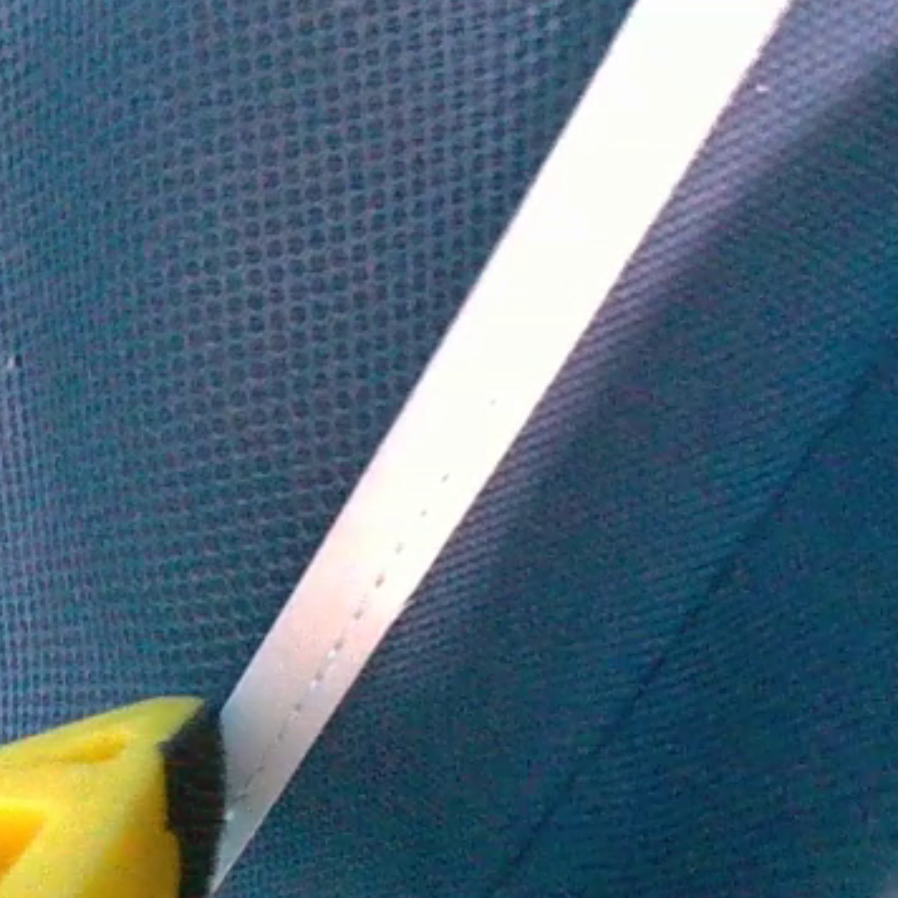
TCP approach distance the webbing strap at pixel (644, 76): 0.7 inches
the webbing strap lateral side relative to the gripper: Right
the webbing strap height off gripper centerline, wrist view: Up 2.3 inches
